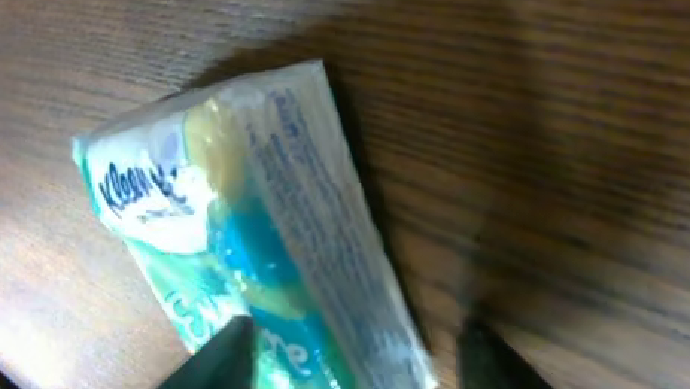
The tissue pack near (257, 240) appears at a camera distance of 7.5 centimeters.
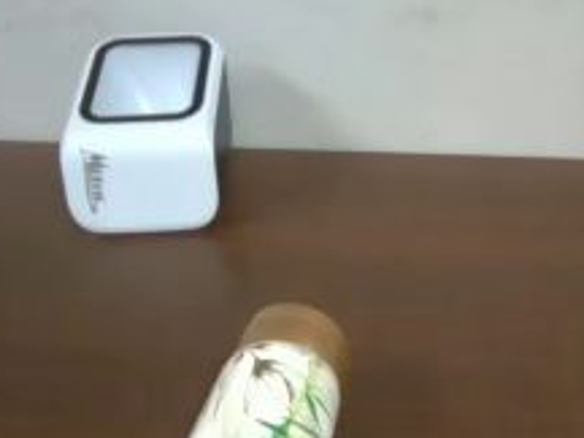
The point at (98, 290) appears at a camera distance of 49.4 centimeters.
